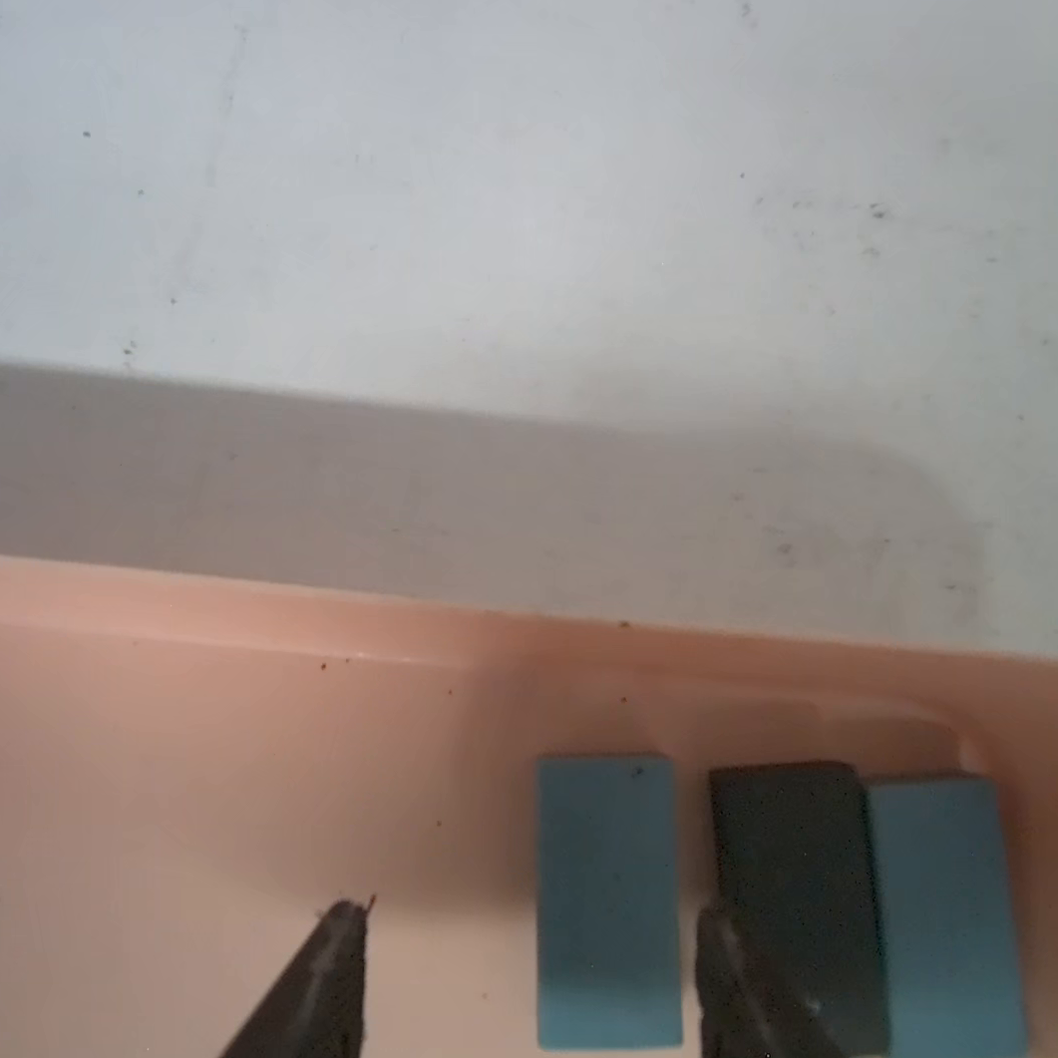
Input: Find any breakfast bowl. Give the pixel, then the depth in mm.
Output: not found
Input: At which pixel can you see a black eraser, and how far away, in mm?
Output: column 789, row 863, 117 mm
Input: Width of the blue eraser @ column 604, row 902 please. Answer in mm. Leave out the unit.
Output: 24
